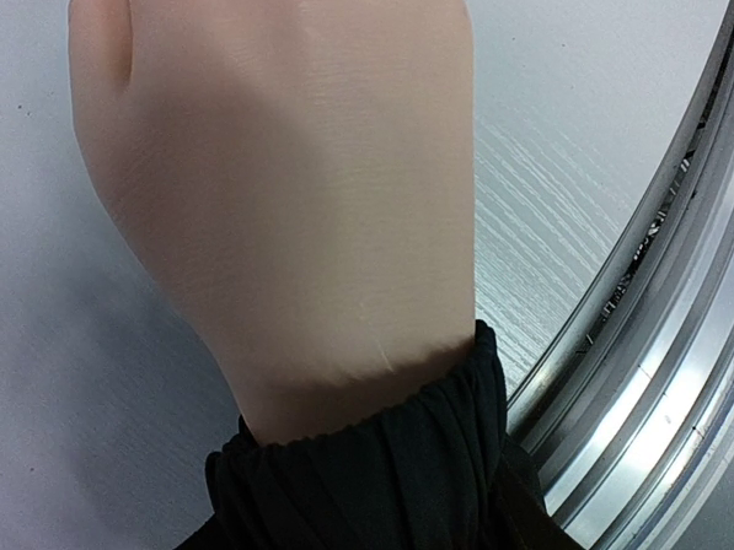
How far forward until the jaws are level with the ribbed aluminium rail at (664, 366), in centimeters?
2.8cm

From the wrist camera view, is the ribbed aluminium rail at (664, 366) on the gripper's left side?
No

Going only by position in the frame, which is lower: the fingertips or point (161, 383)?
The fingertips

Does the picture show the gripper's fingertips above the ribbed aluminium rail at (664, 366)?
No

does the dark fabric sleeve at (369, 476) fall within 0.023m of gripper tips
No

